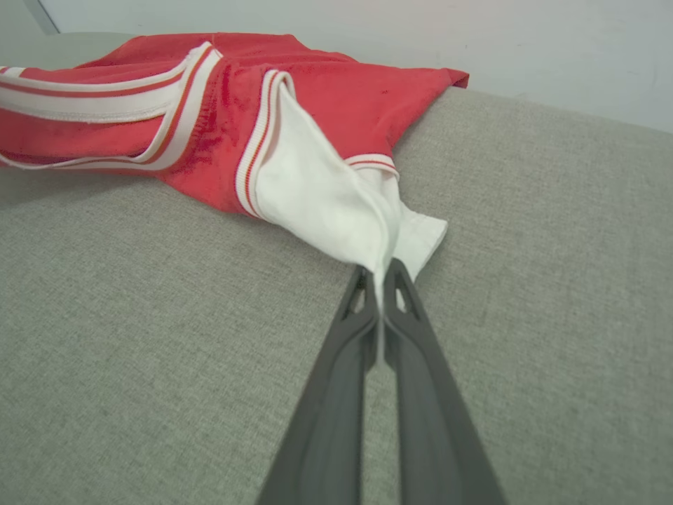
- Between the spot at x=154, y=242 and the spot at x=127, y=362, what's closest to the camera? Use a full sentence.
- Of the spot at x=154, y=242 and the spot at x=127, y=362, nearest the camera position is the spot at x=127, y=362.
- Estimate depth: the spot at x=568, y=238. I need it in inches. Roughly is fine. Use a full sentence.
- The z-distance from the camera to the spot at x=568, y=238 is 7 in.
- If I'm looking through this camera, how far away is the spot at x=76, y=426? I need it in inches. Roughly is fine. Use a full sentence.
- The camera sees the spot at x=76, y=426 at a depth of 6 in.
- Quick one: depth of the spot at x=56, y=192? I need it in inches. Roughly is fine. Use a full sentence.
- Measured from the camera, the spot at x=56, y=192 is 10 in away.
- distance camera the spot at x=92, y=243
I need it in inches. Roughly is fine. Use a full sentence.
- The picture puts the spot at x=92, y=243 at a depth of 9 in.
